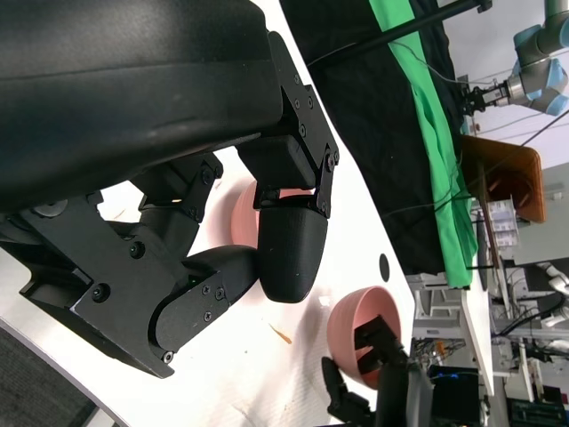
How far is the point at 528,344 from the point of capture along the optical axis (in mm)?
2584

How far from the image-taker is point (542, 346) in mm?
2518

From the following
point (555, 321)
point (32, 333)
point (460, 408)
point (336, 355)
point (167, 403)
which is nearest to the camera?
point (32, 333)

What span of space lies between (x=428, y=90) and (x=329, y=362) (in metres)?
0.737

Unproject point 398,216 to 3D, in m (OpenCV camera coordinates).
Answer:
(0.313, 0.009, 1.011)

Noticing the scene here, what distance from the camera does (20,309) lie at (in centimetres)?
19.9

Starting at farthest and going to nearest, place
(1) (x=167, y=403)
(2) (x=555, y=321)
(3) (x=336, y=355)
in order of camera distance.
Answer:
(2) (x=555, y=321) → (3) (x=336, y=355) → (1) (x=167, y=403)

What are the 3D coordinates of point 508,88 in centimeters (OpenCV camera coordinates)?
(77.7, -44.3, 123.6)

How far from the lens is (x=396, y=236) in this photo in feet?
3.477

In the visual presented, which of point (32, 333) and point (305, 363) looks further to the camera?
point (305, 363)

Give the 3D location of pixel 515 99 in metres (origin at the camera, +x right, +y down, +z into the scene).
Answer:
(0.809, -0.410, 1.251)

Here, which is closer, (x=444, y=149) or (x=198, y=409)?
(x=198, y=409)

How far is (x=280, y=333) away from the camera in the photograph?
393 mm

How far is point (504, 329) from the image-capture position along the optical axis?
2.611 m

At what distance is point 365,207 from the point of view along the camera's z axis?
0.675m

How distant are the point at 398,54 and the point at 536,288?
2345mm

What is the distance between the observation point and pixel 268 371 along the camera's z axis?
14.36 inches

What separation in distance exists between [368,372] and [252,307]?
0.154 meters

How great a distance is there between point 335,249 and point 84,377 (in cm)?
38.1

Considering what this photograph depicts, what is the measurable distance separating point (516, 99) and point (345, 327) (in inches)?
49.58

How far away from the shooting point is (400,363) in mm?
350

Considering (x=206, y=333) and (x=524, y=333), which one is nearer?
(x=206, y=333)

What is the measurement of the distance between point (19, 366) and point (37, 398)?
7.7 cm
